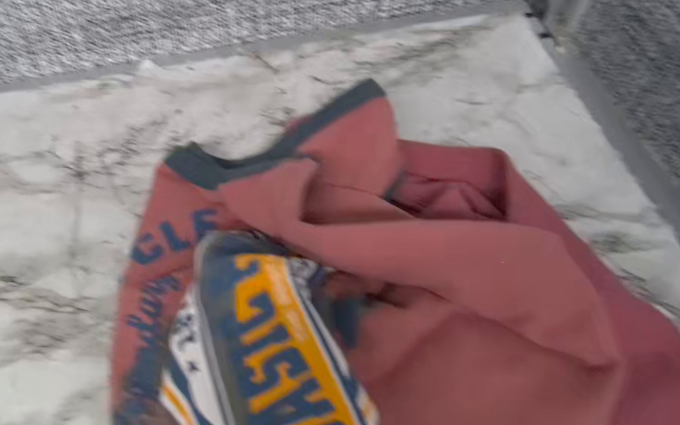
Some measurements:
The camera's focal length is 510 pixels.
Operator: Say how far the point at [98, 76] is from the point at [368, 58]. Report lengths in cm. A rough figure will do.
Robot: 23 centimetres
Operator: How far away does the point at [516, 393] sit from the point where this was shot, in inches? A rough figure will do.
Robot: 9 inches
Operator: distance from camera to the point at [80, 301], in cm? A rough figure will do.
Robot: 30 centimetres
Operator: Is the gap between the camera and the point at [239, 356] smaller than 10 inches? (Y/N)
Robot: Y
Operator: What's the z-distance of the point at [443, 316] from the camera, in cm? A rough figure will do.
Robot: 24 centimetres
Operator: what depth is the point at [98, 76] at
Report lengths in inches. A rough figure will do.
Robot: 16 inches
